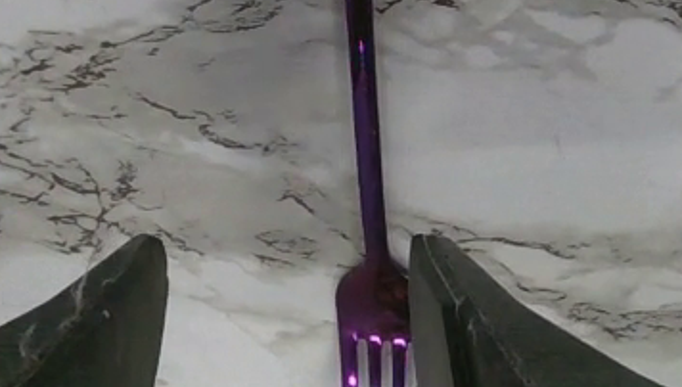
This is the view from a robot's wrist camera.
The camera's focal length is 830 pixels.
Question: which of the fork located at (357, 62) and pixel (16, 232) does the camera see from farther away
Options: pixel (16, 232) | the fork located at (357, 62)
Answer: pixel (16, 232)

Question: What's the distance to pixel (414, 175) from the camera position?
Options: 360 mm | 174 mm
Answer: 174 mm

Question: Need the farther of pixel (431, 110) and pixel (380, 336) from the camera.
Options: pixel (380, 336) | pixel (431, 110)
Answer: pixel (380, 336)

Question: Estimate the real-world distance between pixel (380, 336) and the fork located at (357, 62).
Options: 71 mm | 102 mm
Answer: 71 mm

